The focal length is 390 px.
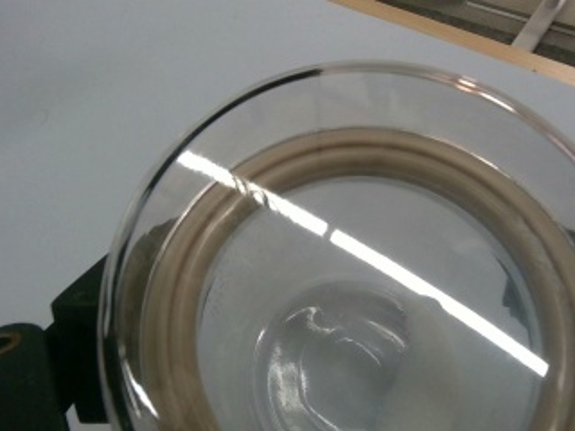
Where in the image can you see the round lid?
(387, 270)

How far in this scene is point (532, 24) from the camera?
1.246m

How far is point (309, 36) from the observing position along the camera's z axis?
27.6cm

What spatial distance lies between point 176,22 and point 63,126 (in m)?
0.116

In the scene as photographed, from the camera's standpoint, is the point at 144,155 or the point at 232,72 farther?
the point at 232,72

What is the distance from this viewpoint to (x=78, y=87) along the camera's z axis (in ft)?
0.876

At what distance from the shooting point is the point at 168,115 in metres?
0.245

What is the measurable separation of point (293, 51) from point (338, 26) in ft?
0.138

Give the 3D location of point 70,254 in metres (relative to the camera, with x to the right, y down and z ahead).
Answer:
(-0.106, 0.019, 0.200)

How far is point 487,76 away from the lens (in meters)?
0.239

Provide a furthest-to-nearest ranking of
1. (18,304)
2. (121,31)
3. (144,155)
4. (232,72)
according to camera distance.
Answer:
1. (121,31)
2. (232,72)
3. (144,155)
4. (18,304)

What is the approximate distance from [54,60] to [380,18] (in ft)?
0.767

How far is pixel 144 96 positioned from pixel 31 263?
0.394 feet

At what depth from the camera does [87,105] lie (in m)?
0.257

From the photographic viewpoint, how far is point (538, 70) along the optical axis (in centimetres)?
25.6

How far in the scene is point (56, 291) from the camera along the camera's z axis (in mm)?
190

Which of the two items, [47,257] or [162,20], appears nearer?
[47,257]

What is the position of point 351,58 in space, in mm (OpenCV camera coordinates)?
(43, -106, 260)
